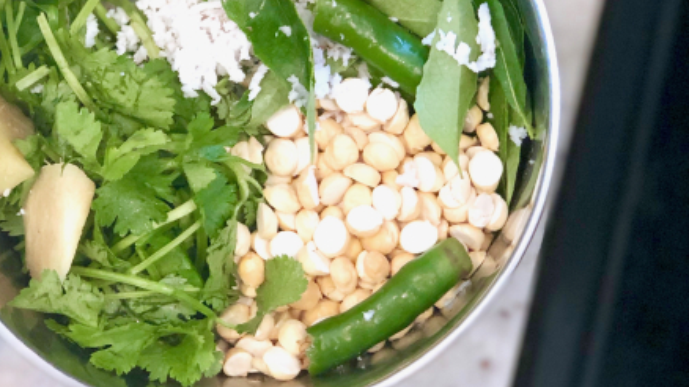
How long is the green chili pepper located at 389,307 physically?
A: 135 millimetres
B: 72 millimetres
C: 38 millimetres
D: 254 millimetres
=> C
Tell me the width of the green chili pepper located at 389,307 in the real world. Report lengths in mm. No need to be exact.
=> 9 millimetres
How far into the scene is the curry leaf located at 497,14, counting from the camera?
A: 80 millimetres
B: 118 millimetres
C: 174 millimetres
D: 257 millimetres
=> D
